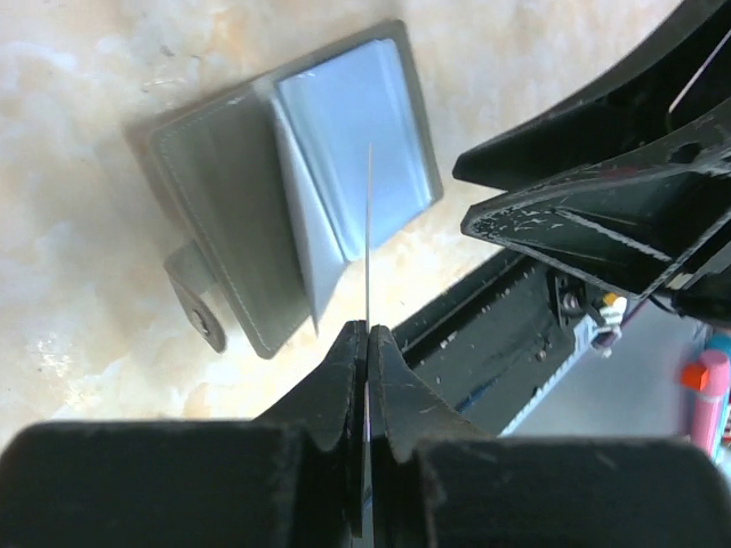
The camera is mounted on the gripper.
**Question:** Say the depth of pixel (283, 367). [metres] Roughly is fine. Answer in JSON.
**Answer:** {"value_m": 0.26}

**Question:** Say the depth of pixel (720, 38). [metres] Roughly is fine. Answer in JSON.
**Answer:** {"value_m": 0.18}

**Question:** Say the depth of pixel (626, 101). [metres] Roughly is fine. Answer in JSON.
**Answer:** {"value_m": 0.20}

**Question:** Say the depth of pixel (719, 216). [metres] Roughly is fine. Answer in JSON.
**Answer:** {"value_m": 0.17}

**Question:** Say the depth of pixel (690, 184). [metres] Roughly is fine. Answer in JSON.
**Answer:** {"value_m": 0.17}

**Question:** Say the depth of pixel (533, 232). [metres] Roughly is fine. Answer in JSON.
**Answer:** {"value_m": 0.19}

